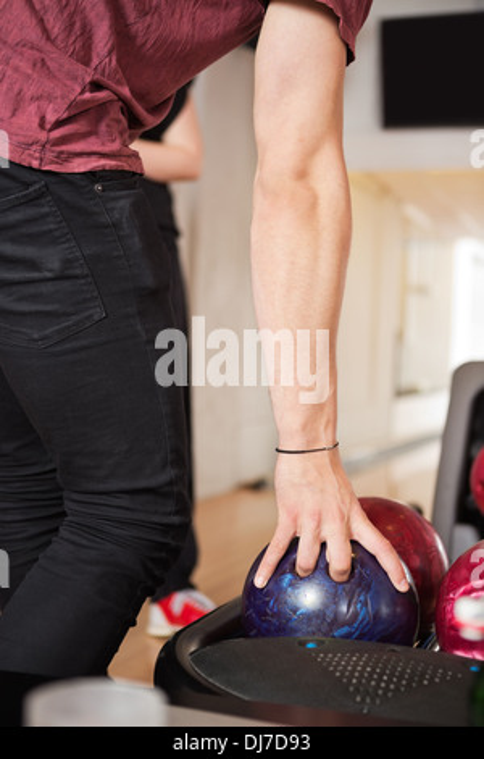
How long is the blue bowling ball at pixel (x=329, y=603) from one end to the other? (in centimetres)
22 cm

